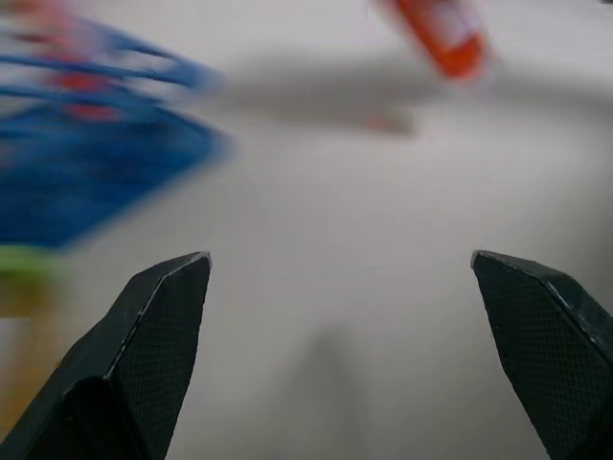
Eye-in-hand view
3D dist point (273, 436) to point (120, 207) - 0.124m
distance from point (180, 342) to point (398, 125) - 0.196m
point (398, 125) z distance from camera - 0.232m
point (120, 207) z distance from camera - 0.175m
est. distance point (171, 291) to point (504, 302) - 0.073m
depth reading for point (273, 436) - 0.108m
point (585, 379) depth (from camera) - 0.061m
